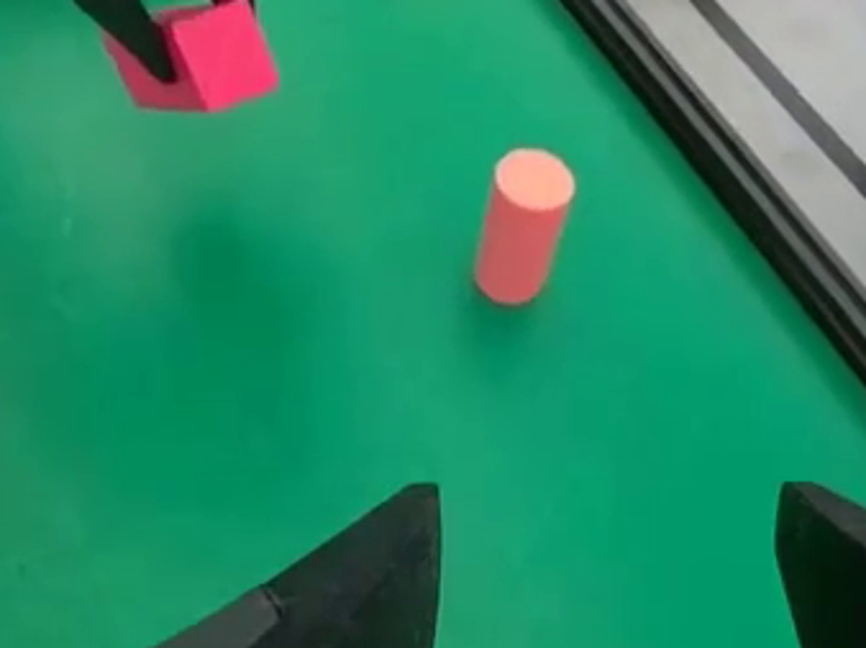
Could you tell me the side and height adjustment to line the gripper up with the pink-red bar block seen at x=213, y=34? No need to be exact. 11 centimetres to the left, then 6 centimetres up
What advance is still needed to bring the fingertips level with the pink-red bar block seen at x=213, y=34? No need to be exact. about 19 centimetres
